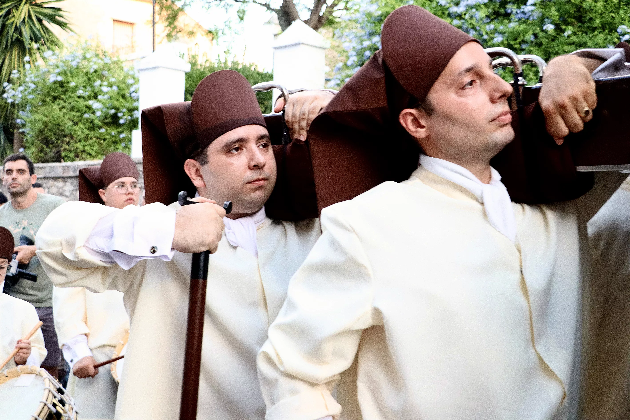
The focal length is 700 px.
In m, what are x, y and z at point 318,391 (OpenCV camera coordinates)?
(0.01, 0.53, 2.03)

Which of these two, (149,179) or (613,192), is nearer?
(613,192)

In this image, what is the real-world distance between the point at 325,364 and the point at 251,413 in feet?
2.37

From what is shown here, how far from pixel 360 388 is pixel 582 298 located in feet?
2.55

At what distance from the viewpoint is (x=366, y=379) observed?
2.11 metres

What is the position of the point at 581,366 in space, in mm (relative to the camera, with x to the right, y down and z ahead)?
(852, 502, 2238)

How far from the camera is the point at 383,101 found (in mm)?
2189

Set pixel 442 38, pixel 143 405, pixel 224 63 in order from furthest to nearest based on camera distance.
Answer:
pixel 224 63
pixel 143 405
pixel 442 38

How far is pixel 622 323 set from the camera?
234 cm

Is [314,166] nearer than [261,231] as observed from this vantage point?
Yes

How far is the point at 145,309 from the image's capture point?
2.68 meters

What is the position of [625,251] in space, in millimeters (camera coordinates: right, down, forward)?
(1049, 139, 2361)

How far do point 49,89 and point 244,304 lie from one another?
36.3 feet

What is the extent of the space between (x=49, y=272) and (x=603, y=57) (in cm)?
202

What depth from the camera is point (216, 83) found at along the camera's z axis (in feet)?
9.18

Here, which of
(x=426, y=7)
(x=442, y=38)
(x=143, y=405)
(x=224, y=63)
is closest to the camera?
(x=442, y=38)

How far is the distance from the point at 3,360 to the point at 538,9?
18.8 ft

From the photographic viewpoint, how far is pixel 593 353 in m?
2.44

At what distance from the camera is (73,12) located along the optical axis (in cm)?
2298

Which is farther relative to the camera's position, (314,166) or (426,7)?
(426,7)

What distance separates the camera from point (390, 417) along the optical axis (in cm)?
205

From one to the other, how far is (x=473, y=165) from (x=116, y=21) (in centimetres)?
2446

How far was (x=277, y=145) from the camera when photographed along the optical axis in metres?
2.78
